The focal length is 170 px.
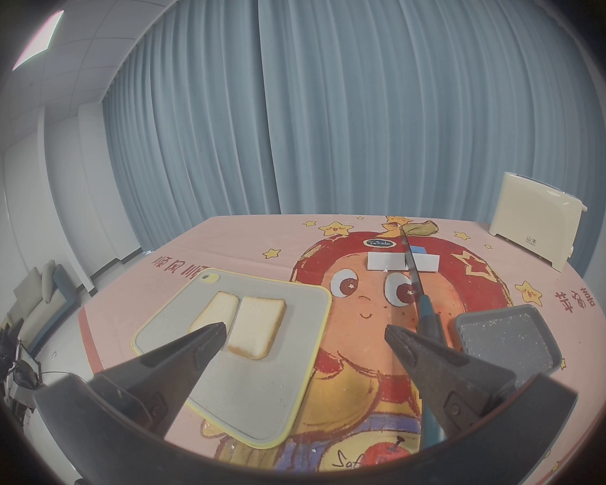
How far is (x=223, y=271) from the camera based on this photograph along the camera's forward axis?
0.992 feet

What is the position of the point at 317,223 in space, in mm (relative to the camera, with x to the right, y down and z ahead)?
(38, -52, 455)

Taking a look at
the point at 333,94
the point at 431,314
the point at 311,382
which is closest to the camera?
the point at 431,314

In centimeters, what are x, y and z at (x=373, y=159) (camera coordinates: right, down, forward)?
(36.1, -42.9, 78.8)

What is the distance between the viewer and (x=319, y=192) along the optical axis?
0.973m

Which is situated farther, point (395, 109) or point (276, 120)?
point (276, 120)

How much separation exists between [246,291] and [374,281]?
0.633ft

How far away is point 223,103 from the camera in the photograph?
850 millimetres

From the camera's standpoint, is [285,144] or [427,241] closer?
[427,241]

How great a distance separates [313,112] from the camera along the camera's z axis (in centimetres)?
76.6

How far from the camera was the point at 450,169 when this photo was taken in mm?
663

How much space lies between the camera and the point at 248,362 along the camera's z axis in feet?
0.488

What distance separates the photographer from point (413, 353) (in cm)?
6.5

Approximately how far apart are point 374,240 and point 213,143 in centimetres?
124.6

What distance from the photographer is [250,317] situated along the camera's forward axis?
19.3 cm

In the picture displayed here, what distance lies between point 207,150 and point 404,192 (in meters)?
1.386

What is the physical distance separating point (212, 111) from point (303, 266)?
50.10 inches
